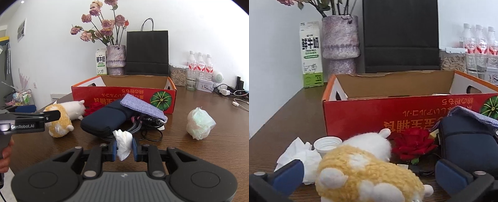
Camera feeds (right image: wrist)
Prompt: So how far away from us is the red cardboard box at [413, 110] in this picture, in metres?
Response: 0.316

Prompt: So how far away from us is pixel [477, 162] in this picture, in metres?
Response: 0.185

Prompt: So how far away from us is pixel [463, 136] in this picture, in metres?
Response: 0.232

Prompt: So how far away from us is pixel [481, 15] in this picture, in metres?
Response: 0.759

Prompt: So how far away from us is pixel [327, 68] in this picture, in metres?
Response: 0.721

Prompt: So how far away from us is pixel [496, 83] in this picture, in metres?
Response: 0.700

